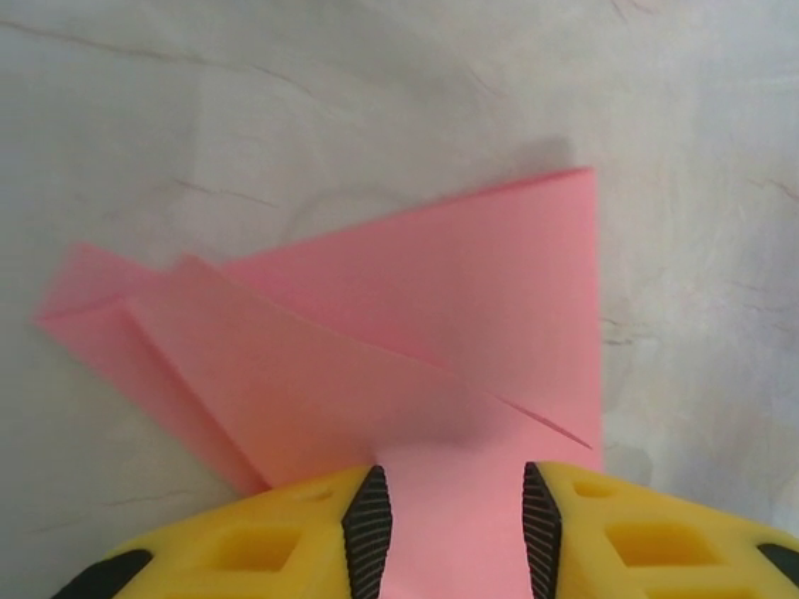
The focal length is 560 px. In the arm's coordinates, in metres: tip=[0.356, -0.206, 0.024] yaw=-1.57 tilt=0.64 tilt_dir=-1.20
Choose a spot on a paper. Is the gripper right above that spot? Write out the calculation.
Paper: pixel (420, 341)
Where the gripper would land: (426, 469)
Gap right in the image ≈ -0.001 m
Gap up in the image ≈ 0.024 m
Image right, in the arm's axes = (cos(yaw), sin(yaw)) = (cos(-1.57), sin(-1.57)) = (0.001, -1.000)
Image up, in the arm's axes = (-sin(yaw), cos(yaw)) = (1.000, 0.001)
Move = gap right · image right + gap up · image up = -0.001 · (0.001, -1.000) + 0.024 · (1.000, 0.001) = (0.024, 0.001) m
New position = tip + move = (0.356, -0.206) + (0.024, 0.001) = (0.380, -0.205) m
Length of the move = √(0.024² + 0.001²) = 0.024 m
Lined up (within 0.02 m)? 0.024 ≥ 0.02, so no
